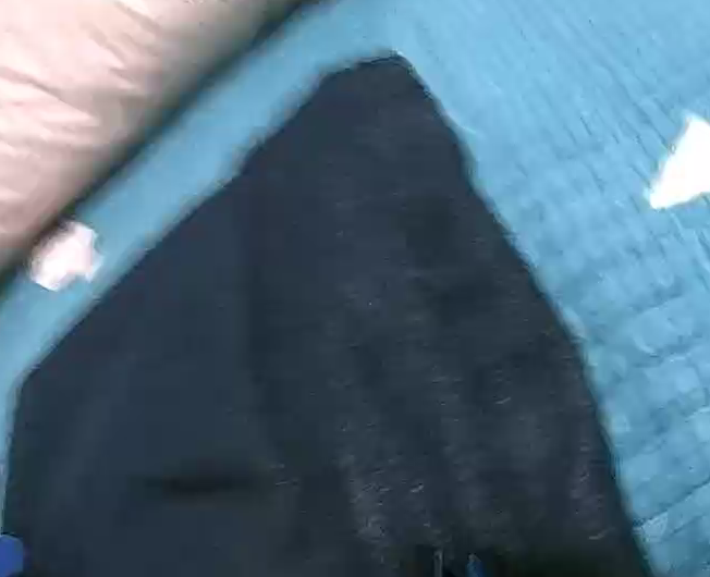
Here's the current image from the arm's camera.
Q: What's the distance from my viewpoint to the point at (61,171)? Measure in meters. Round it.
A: About 0.54 metres.
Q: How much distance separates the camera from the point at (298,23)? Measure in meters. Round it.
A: About 0.51 metres.
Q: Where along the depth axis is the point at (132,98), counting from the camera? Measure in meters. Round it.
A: About 0.50 metres.
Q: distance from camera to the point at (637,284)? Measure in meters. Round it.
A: About 0.22 metres.
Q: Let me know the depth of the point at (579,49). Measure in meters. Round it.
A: About 0.30 metres.
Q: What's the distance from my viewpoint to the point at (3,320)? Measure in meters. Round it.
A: About 0.65 metres.
